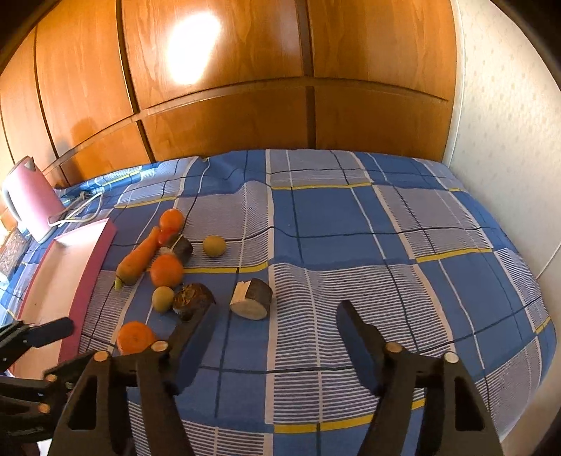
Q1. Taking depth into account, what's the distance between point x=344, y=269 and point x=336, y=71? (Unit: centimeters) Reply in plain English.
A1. I get 39.2 cm.

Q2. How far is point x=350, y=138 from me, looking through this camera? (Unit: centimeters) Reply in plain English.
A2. Looks like 42.6 cm.

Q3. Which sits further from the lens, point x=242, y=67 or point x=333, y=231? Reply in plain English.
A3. Point x=242, y=67 sits farther back.

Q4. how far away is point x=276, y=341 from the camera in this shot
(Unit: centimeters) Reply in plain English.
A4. About 16.5 cm from the camera.

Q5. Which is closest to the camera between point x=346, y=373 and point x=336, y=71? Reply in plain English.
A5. Closer: point x=346, y=373

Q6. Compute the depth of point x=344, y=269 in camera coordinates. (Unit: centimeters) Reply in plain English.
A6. 21.9 cm, roughly.

